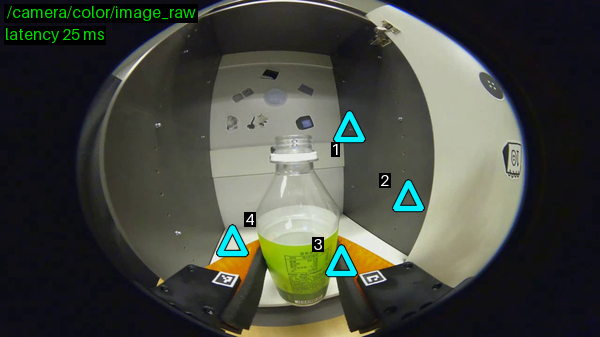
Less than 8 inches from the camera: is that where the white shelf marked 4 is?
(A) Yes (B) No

B

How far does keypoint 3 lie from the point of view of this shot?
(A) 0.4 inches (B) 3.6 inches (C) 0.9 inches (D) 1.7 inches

B

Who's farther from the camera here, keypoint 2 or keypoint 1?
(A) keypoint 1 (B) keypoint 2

A

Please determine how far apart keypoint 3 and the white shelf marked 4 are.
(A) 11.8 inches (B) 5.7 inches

A

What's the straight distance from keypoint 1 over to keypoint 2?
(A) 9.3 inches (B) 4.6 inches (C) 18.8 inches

A

